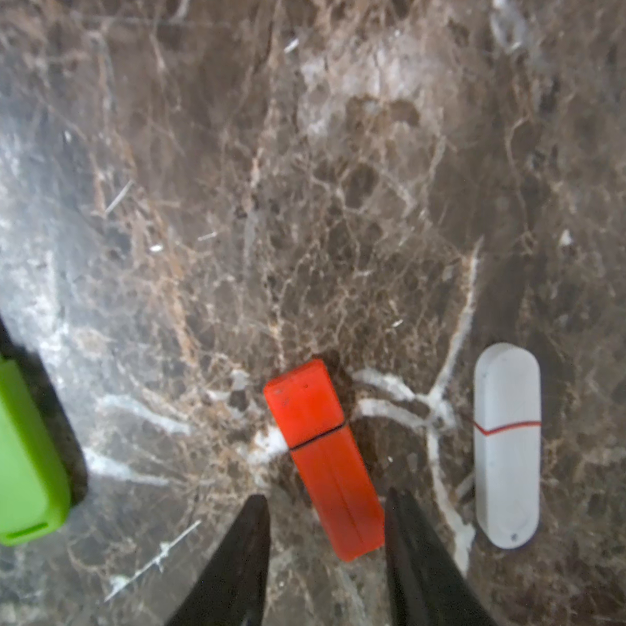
- Turning the image 90 degrees counterclockwise, in which half would the rounded white capped drive land, bottom or top?
= top
- If this photo were mirrored horizontally, on which side of the rounded white capped drive would the gripper appear, left or right?
= right
